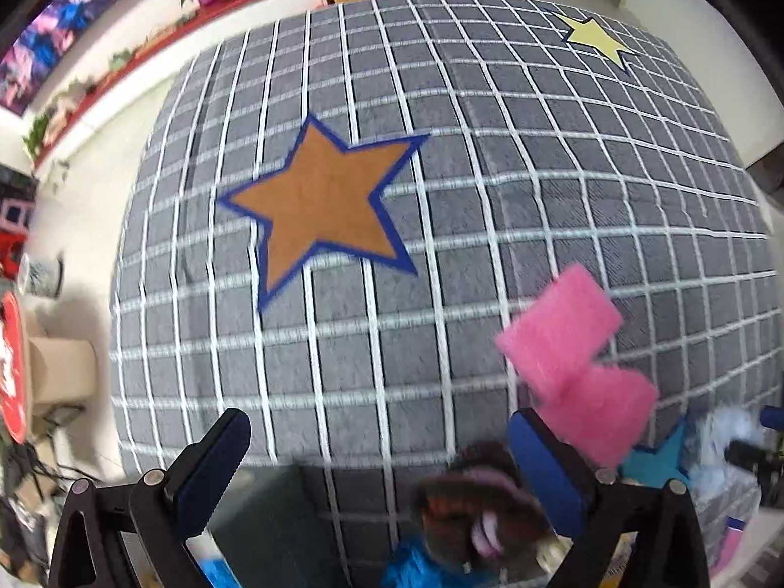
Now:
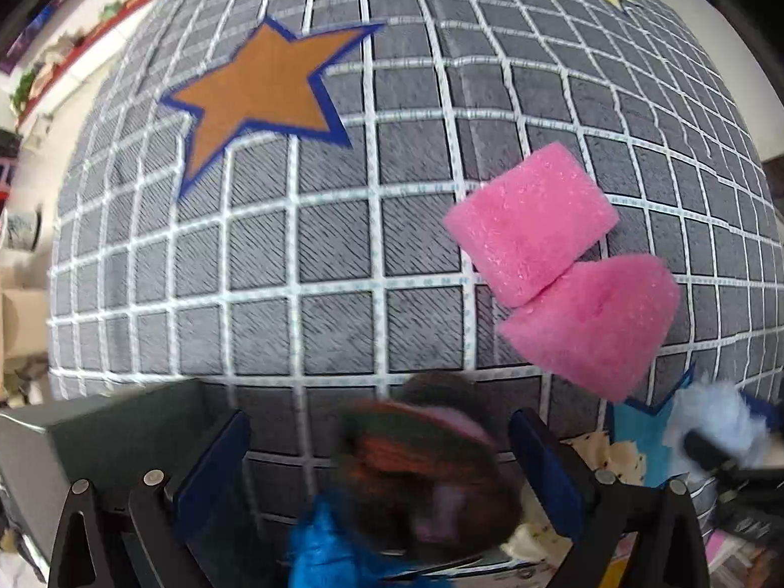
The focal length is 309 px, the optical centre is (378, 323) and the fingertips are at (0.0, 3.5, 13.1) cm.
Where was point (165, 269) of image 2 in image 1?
[254, 370]
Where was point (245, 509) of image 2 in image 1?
[336, 556]
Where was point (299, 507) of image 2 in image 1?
[383, 551]
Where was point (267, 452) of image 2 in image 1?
[356, 514]
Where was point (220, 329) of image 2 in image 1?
[316, 424]
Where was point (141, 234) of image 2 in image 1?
[221, 336]
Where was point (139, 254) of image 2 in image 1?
[222, 354]
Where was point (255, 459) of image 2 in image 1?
[345, 520]
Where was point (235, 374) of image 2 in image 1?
[331, 460]
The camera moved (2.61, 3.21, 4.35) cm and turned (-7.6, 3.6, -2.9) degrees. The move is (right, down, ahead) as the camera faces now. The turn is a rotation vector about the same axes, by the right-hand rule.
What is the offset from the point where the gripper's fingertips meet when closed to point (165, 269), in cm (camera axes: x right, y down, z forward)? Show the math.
In image 1: (254, 370)
Lens distortion: too large to triangulate
Depth ~ 13.8 cm
Right of the camera ~ -11.7 cm
Down from the camera ~ -3.0 cm
From the fingertips = (right, down, depth) - fingertips = (-11.7, -3.0, 13.8) - (0.0, 3.5, 13.1) = (-11.7, -6.5, 0.7) cm
If I closed now, would that point be between the fingertips? no
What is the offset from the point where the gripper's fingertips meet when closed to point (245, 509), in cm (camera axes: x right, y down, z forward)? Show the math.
In image 1: (336, 556)
Lens distortion: too large to triangulate
Depth ~ 13.8 cm
Right of the camera ~ -7.5 cm
Down from the camera ~ 10.4 cm
From the fingertips = (right, down, depth) - fingertips = (-7.5, 10.4, 13.8) - (0.0, 3.5, 13.1) = (-7.5, 6.9, 0.7) cm
If I closed now, would that point be between the fingertips? no
